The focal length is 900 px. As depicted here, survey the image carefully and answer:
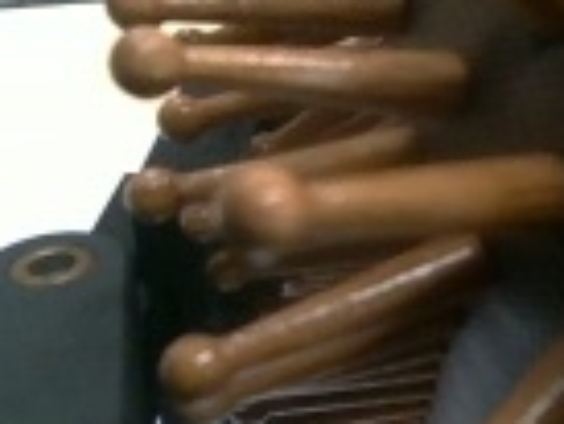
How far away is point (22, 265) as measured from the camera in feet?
0.283

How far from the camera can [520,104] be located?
0.234 ft

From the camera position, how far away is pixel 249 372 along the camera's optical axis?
0.246 feet

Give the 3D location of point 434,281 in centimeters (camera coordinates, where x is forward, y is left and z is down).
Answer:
(7.4, -1.3, 0.6)

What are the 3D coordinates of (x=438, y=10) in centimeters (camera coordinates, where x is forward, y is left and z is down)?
(8.2, -1.5, -1.9)

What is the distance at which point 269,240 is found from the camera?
0.219 ft

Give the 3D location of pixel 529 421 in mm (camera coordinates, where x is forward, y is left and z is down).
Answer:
(66, -19, 16)

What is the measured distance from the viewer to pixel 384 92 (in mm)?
78

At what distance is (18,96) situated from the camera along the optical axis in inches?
16.20

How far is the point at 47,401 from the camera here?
0.227ft

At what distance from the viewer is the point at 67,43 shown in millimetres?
447

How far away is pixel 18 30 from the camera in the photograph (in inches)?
17.34
